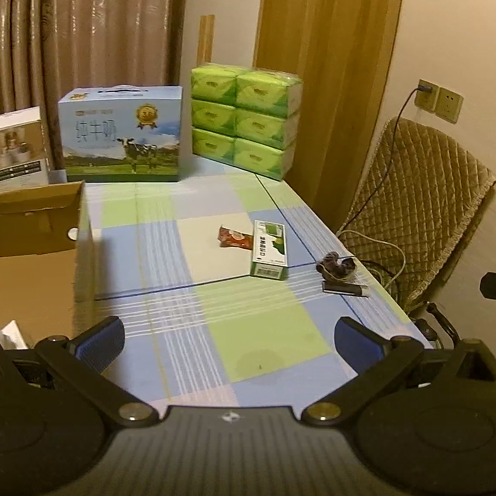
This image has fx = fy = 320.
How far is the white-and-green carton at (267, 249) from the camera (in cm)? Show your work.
Real span ≈ 5.7 cm
Opposite edges: (252, 248), (286, 251)
Span in the image = sqrt((286 - 252)^2 + (251 - 248)^2) = 34 px
Distance = focal length * real span / span in the image = 320 * 5.7 / 34 = 53.6 cm
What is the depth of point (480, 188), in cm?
63.0
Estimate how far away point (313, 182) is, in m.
1.070
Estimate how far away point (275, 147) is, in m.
0.738
